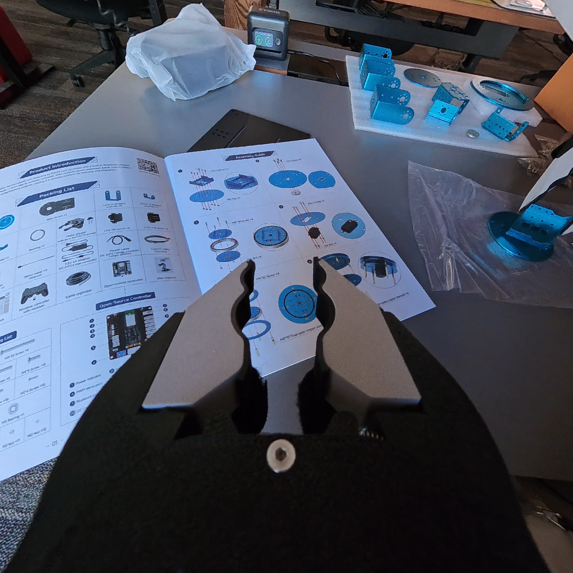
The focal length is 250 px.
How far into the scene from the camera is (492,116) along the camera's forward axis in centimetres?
41.2

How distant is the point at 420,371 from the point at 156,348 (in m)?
0.081

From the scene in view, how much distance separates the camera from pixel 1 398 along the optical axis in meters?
0.159

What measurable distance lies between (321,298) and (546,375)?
0.858 ft

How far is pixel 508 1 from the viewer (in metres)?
0.892

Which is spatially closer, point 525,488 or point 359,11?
point 525,488

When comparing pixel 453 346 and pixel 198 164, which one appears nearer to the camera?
pixel 453 346

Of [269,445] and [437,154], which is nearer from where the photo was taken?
[269,445]

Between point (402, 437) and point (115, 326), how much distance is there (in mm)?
196

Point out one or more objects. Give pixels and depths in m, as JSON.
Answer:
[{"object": "manual", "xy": [216, 233], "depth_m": 0.255}]

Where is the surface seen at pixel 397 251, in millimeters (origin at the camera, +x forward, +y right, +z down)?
(277, 125, -41)

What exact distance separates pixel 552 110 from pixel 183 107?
0.707m

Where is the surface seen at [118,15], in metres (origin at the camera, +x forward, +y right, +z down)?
(1.044, -0.721, -1.168)

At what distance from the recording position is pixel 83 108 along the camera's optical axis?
337mm

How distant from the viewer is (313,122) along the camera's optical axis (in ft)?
1.265

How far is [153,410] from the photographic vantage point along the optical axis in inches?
2.44

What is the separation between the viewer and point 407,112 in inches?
15.33

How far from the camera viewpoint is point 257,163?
31.9cm
